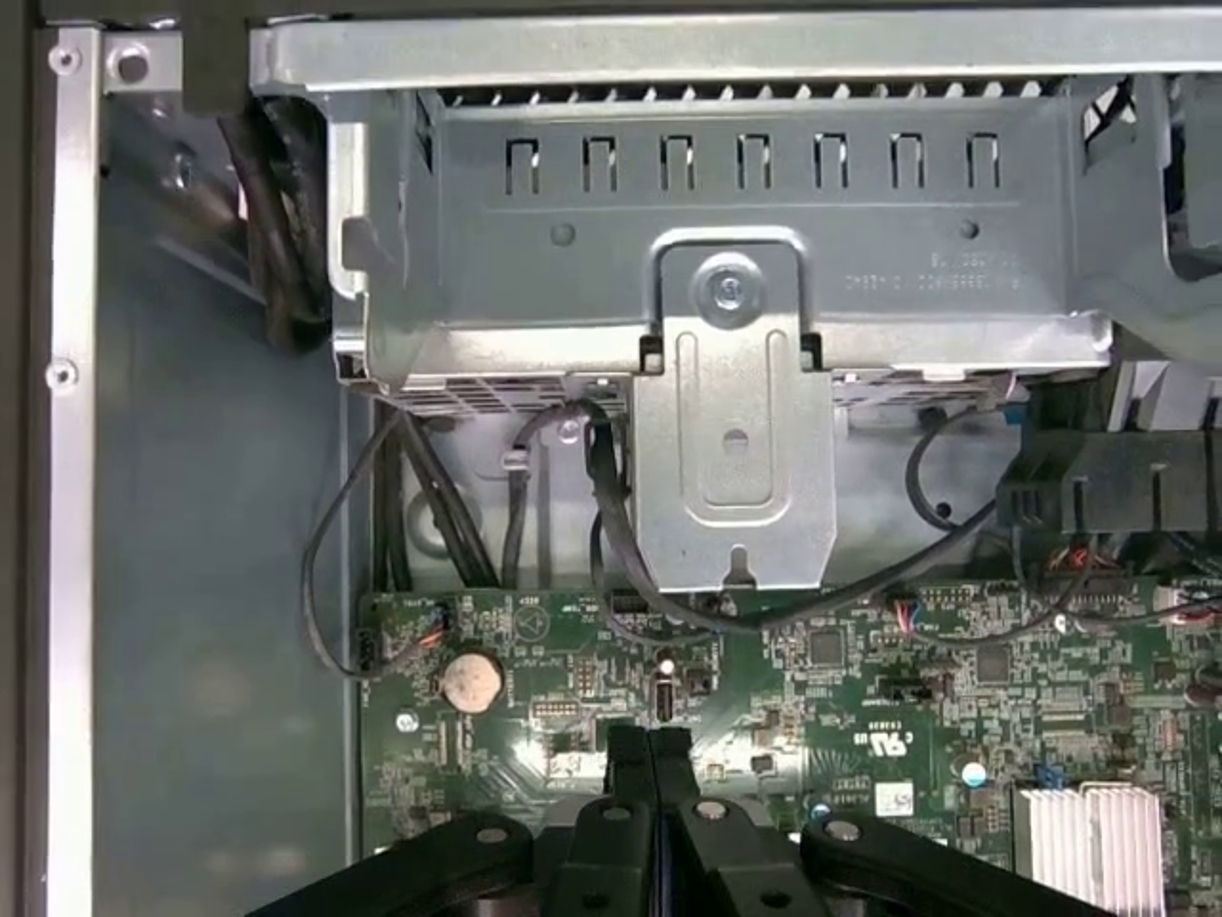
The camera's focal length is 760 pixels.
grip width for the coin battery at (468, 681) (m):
0.021
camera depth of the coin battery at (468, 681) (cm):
25.5
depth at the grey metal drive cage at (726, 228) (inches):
7.3
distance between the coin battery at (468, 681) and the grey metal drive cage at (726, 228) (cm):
16.7
